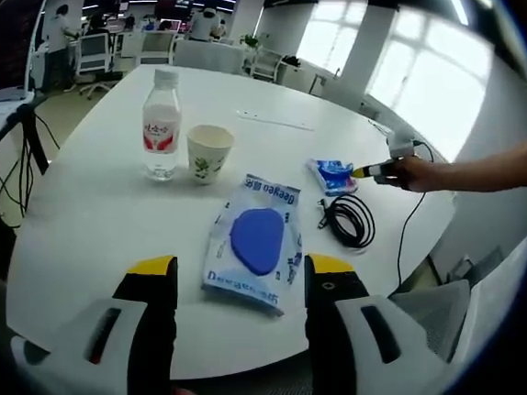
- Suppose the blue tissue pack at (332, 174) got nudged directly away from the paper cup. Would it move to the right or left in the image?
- Right.
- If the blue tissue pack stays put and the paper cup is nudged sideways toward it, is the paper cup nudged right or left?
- Right.
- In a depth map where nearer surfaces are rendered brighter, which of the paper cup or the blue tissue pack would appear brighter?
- The paper cup.
